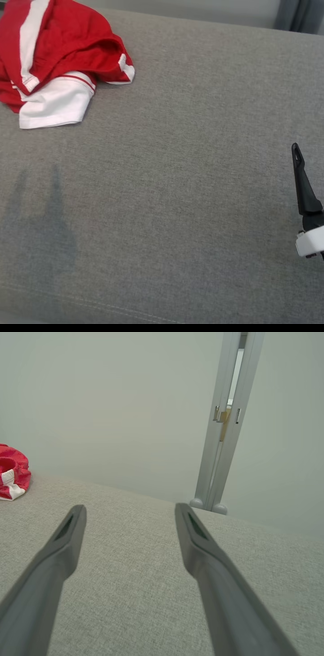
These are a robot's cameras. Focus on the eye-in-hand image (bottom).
Q: The surface at x=33, y=522 or the surface at x=318, y=519: which one is nearer the camera?
A: surface at x=33, y=522
Q: The surface at x=94, y=372 or the surface at x=9, y=493: which one is nearer the camera?
A: surface at x=9, y=493
Q: The surface at x=204, y=446 or the surface at x=76, y=627: which one is nearer the camera?
A: surface at x=76, y=627
Q: Looking at this photo, what's the depth of the surface at x=112, y=444 in cm?
A: 71.2
